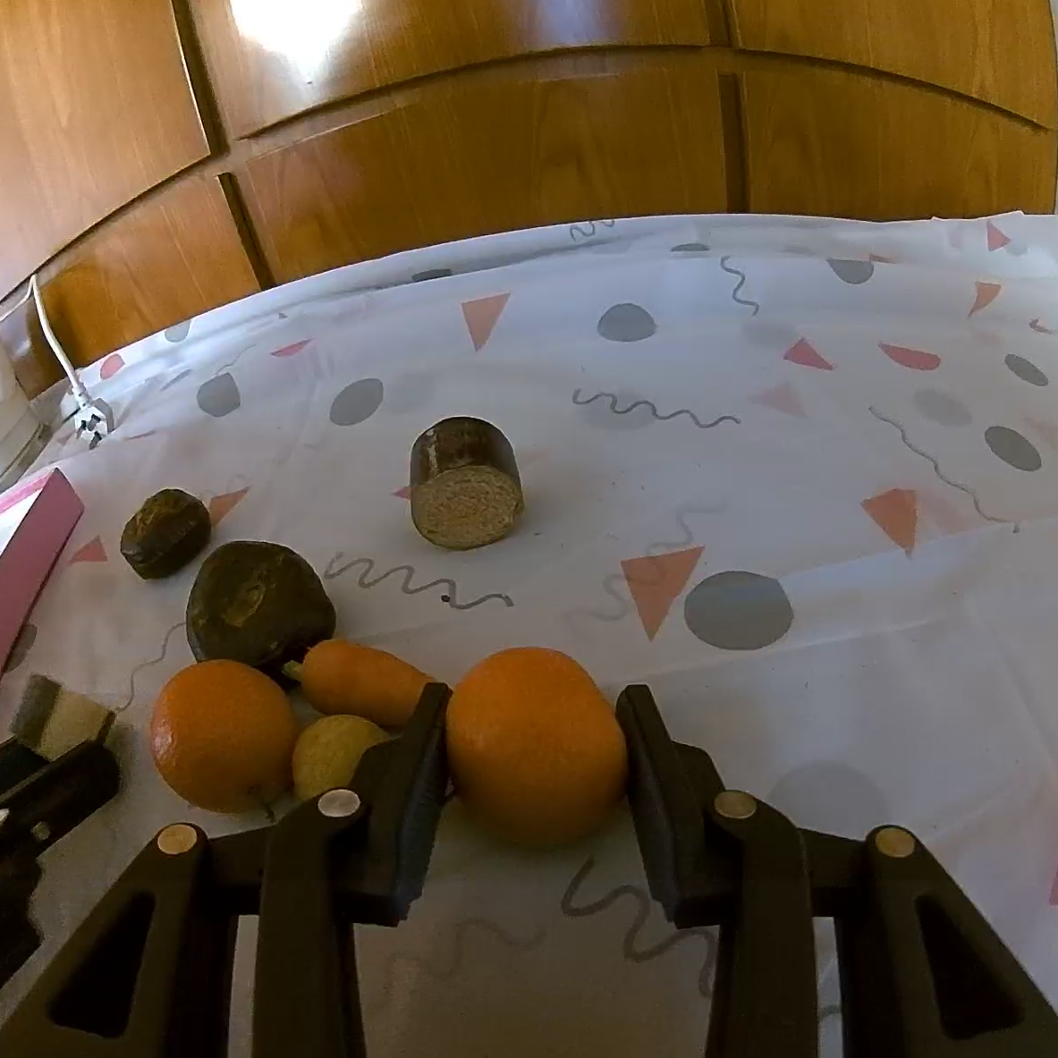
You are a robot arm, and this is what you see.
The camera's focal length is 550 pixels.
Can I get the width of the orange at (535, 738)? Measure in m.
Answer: 0.033m wide.
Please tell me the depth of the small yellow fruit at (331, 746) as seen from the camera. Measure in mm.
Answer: 107mm or so.
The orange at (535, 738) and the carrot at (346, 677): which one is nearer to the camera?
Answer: The orange is closest.
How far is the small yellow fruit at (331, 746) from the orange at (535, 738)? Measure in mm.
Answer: Roughly 46mm in a straight line.
